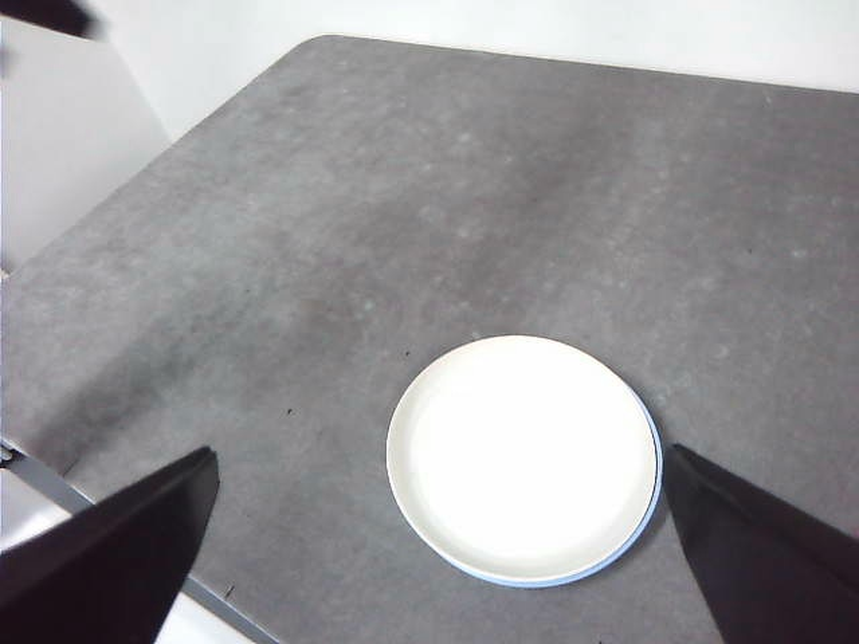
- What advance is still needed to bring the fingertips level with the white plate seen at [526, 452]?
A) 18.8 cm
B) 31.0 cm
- B) 31.0 cm
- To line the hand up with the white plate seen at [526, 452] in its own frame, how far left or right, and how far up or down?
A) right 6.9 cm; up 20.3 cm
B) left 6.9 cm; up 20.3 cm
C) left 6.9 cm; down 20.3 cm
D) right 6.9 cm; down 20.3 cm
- D) right 6.9 cm; down 20.3 cm
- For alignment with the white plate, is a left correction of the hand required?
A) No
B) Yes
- A) No
